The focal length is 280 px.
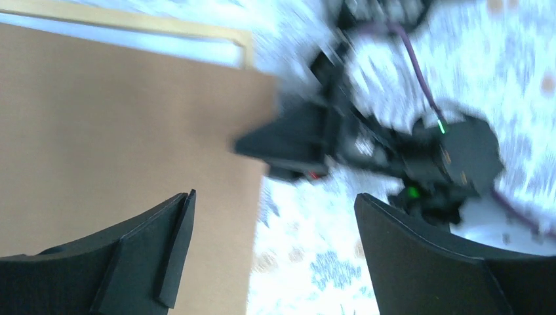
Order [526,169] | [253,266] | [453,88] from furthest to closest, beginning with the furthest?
[526,169] > [453,88] > [253,266]

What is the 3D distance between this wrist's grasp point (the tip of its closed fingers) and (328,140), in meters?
0.11

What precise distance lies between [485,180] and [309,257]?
0.745 feet

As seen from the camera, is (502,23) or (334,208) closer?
(334,208)

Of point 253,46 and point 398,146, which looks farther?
point 253,46

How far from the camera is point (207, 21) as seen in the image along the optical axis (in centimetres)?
31.9

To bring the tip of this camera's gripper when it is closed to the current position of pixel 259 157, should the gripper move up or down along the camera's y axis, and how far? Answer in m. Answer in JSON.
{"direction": "up", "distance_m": 0.021}

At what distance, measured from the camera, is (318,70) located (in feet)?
1.13

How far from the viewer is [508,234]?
245mm

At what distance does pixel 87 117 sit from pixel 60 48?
0.07 metres

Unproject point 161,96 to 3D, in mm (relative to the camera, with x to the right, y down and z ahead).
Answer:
(-130, -71, 309)

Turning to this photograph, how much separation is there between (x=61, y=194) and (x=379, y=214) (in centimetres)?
31.7

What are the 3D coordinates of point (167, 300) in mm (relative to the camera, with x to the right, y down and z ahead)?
(-44, 55, 110)

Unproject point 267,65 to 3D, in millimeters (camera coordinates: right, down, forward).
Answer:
(-14, -115, 343)

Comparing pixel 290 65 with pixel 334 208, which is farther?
pixel 334 208

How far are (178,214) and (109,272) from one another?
0.05 meters

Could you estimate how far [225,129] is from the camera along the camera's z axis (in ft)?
1.09

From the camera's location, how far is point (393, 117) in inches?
15.84

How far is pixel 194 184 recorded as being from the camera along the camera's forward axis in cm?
32.6

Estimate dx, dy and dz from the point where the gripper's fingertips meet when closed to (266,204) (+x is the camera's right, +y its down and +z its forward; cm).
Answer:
(-1.4, 3.6, 20.6)

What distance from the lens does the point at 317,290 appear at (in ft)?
1.27

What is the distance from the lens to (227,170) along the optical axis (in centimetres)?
33.5

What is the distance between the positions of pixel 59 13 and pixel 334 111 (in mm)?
286

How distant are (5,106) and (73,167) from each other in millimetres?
80

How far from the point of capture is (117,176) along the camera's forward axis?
0.990 ft

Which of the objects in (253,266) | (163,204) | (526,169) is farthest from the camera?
(526,169)

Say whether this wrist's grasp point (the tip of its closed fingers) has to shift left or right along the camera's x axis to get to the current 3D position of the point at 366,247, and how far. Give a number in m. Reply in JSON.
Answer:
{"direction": "right", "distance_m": 0.043}
